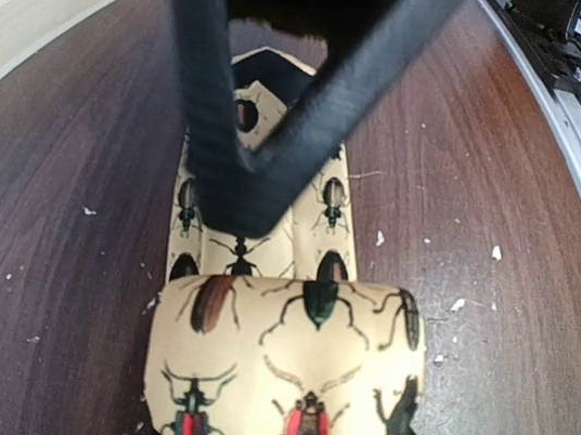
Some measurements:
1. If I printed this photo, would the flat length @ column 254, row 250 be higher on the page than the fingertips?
yes
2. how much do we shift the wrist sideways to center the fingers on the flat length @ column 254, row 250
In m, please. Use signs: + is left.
0.010
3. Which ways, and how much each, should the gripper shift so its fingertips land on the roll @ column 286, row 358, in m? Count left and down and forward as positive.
(0.000, -0.037, -0.021)
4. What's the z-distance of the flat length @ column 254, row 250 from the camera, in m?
0.126
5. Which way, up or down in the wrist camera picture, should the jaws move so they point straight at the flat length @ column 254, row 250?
up
